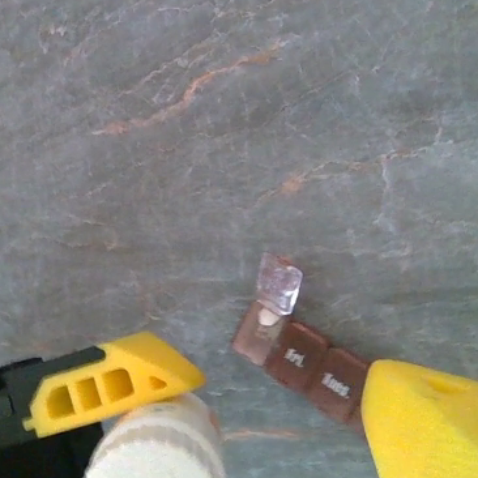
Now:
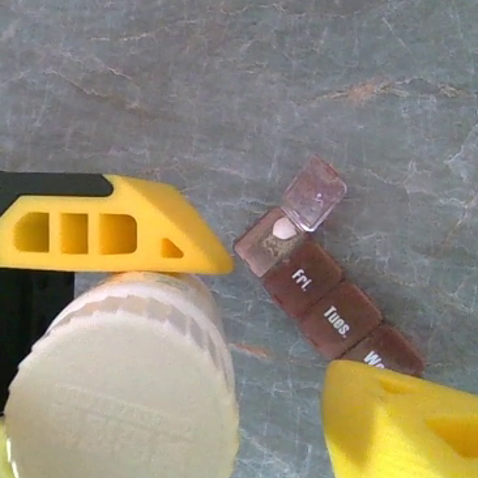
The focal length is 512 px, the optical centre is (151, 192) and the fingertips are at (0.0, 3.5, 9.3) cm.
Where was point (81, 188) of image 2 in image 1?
[83, 360]
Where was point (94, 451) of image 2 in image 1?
out of view
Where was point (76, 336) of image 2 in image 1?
[107, 470]
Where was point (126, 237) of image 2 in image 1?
[124, 384]
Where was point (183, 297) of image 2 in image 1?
[172, 417]
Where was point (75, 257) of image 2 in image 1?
[94, 411]
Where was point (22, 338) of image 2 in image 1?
out of view
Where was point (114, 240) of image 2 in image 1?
[117, 389]
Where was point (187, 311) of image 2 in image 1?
[179, 427]
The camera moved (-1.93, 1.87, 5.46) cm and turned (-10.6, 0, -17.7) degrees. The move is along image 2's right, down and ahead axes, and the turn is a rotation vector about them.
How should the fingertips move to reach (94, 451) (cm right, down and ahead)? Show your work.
In image 1: out of view, so can't triangulate
Depth by eye ≈ 8.6 cm
Right of the camera = (x - centre x) * depth / focal length = (94 - 151) * 8.6 / 512 = -1.0 cm
Down from the camera = (y - centre y) * depth / focal length = (451 - 192) * 8.6 / 512 = 4.4 cm
Offset = (right, down, depth) - fingertips = (-1.0, 4.4, 8.6) - (0.0, 3.5, 9.3) = (-1.0, 0.9, -0.7) cm
Between the fingers? yes
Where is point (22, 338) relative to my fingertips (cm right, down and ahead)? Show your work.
In image 1: out of view, so can't triangulate
Depth by eye ≈ 17.7 cm
Right of the camera = (x - centre x) * depth / focal length = (22 - 151) * 17.7 / 512 = -4.5 cm
Down from the camera = (y - centre y) * depth / focal length = (338 - 192) * 17.7 / 512 = 5.0 cm
Offset = (right, down, depth) - fingertips = (-4.5, 5.0, 17.7) - (0.0, 3.5, 9.3) = (-4.5, 1.5, 8.4) cm
Between the fingers? no
